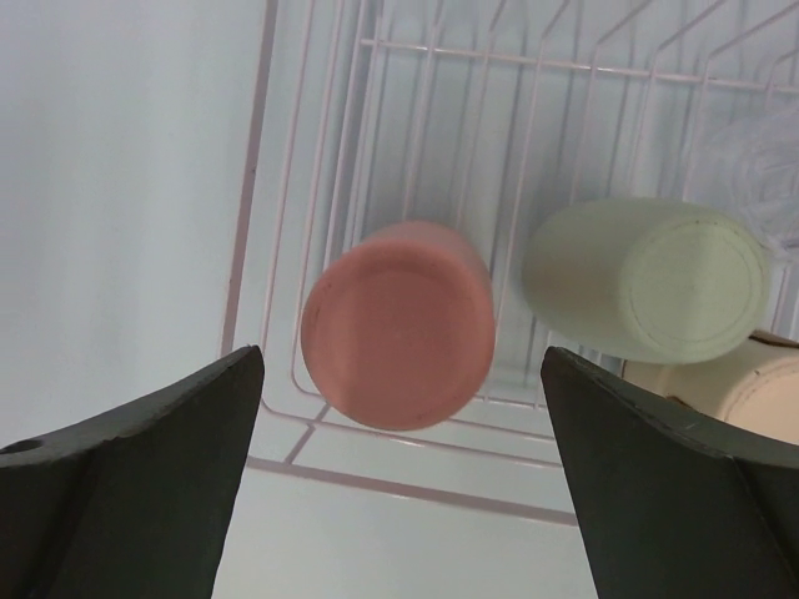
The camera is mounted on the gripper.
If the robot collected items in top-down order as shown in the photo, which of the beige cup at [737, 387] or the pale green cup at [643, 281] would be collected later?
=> The beige cup
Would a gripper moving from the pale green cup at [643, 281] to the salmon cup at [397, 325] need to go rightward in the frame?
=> No
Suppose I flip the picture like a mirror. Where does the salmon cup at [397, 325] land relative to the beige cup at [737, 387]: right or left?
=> Right
